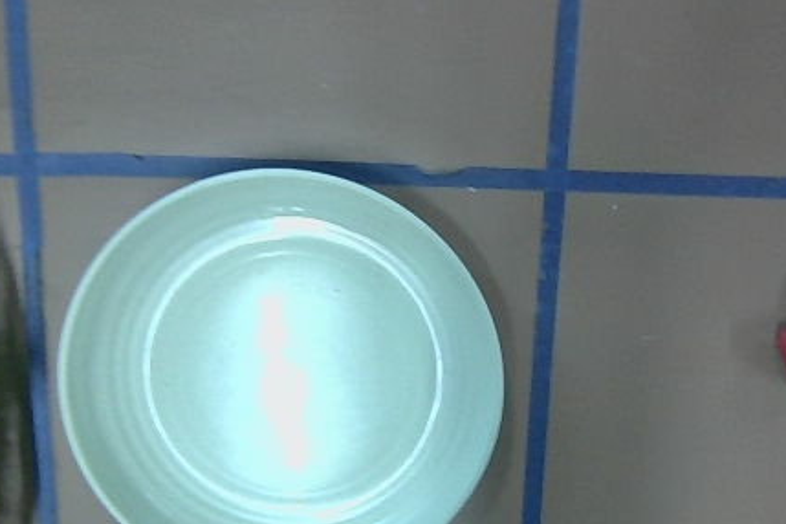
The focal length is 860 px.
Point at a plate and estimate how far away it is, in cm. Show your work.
Position in the image: (279, 358)
Opposite edges: (61, 350), (501, 404)
Size in pixels = √((501 - 61)² + (404 - 350)²) = 443 px
Actual size ≈ 19.7 cm
Distance = focal length · actual size / size in pixels = 860 · 19.7 / 443 = 38.2 cm
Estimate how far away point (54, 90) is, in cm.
37.8
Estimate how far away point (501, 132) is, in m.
0.387
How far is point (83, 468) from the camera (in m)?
0.384
